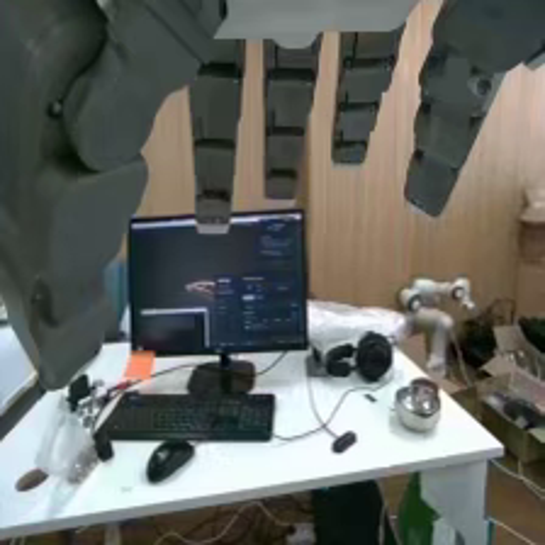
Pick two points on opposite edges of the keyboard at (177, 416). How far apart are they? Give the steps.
True size: about 43.2 cm
Edges: (110, 415), (271, 418)
Size in the image = sqrt((271 - 110)^2 + (418 - 415)^2) = 161 px
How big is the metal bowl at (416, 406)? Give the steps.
True size: about 10.5 cm
Edges: (397, 406), (439, 406)
Size in the image = 439 - 397 = 42 px
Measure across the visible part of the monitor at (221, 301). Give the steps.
True size: about 52.5 cm
Edges: (132, 307), (305, 297)
Size in the image = sqrt((305 - 132)^2 + (307 - 297)^2) = 173 px
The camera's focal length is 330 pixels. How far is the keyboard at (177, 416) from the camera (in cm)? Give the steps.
Depth = focal length * true size / size in the image = 330 * 43.2 / 161 = 88.5 cm
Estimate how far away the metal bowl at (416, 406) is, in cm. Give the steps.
Depth = focal length * true size / size in the image = 330 * 10.5 / 42 = 82.5 cm
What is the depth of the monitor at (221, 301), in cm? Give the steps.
Depth = focal length * true size / size in the image = 330 * 52.5 / 173 = 100.1 cm
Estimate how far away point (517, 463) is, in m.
1.893
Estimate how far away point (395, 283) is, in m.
2.750
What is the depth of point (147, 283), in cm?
101.0
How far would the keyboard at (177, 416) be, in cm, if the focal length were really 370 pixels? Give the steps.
Depth = focal length * true size / size in the image = 370 * 43.2 / 161 = 99.3 cm
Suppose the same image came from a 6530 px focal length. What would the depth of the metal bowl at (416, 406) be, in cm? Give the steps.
Depth = focal length * true size / size in the image = 6530 * 10.5 / 42 = 1632.5 cm
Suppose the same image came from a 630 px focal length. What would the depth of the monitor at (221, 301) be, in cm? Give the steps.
Depth = focal length * true size / size in the image = 630 * 52.5 / 173 = 191.2 cm
